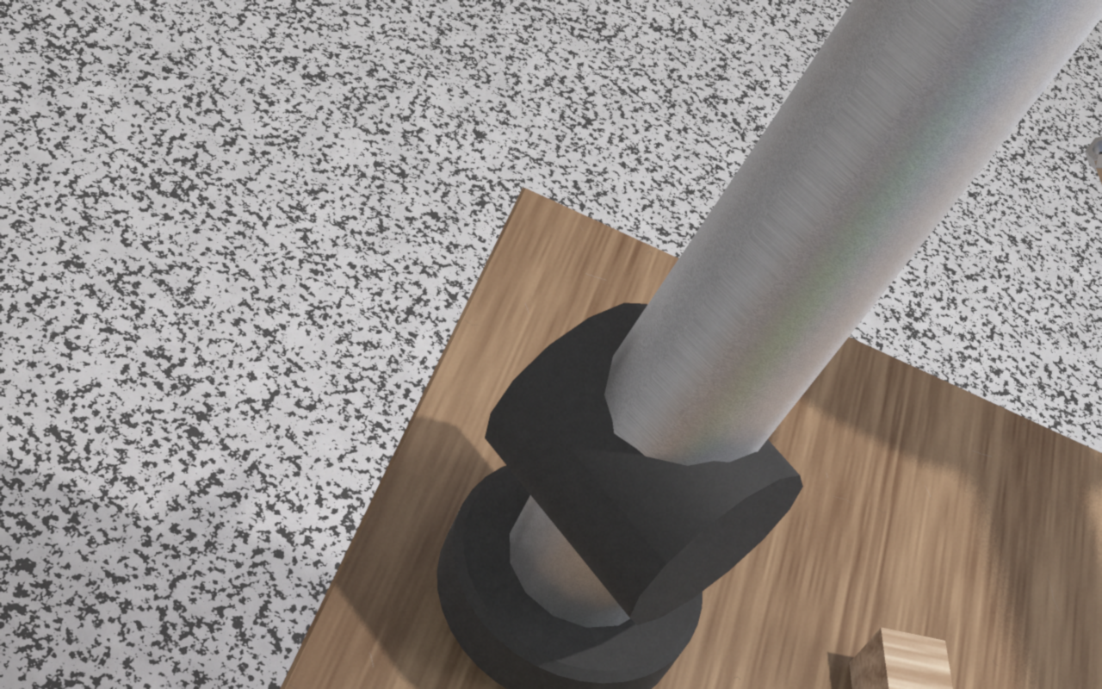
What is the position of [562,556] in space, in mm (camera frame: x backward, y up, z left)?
(-719, -92, -5)

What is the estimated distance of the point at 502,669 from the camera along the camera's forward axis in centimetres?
74.0

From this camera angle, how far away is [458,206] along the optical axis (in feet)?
6.765

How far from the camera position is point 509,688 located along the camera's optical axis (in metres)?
0.747

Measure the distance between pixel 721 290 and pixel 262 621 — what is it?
1.077 meters

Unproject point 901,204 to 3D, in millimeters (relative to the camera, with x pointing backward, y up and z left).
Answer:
(-577, 49, -122)

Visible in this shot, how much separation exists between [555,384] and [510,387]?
2.1cm

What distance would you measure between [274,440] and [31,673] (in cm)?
36.4

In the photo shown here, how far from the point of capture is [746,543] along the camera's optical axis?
71.9 cm

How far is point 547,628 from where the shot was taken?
738 mm

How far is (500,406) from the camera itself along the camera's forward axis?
69.8cm

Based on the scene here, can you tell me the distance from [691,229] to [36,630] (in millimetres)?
1020

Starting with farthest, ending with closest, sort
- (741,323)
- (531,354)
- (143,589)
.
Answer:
(143,589) → (531,354) → (741,323)

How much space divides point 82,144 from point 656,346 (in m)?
1.424

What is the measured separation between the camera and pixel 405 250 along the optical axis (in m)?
1.983

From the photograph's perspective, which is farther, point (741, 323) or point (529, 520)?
point (529, 520)

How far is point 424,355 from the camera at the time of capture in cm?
188.5

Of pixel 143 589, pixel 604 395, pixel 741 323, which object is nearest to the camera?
pixel 741 323

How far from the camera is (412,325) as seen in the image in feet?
6.260

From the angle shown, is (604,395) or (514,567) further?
(514,567)

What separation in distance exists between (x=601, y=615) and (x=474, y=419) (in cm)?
15.1

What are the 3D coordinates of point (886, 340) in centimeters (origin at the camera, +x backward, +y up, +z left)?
(-215.8, 0.5, -43.8)
